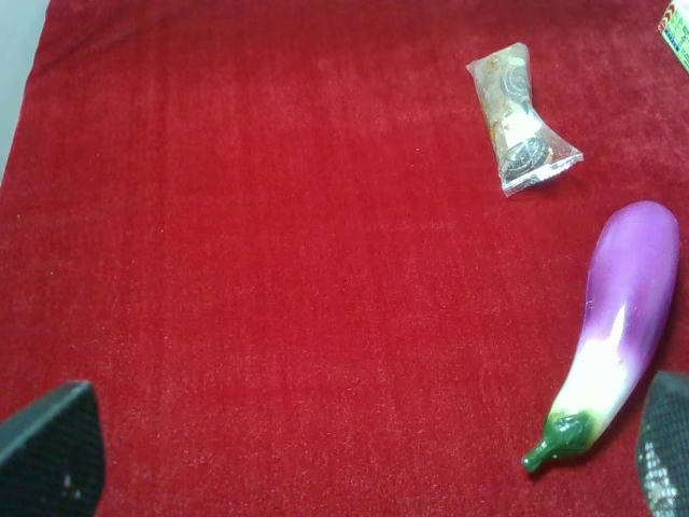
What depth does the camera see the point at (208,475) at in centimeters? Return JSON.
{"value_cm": 36.2}
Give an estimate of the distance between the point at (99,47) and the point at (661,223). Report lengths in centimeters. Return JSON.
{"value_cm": 45.6}
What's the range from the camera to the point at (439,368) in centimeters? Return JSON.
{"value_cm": 40.0}
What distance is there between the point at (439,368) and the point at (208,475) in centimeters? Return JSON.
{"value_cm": 14.8}
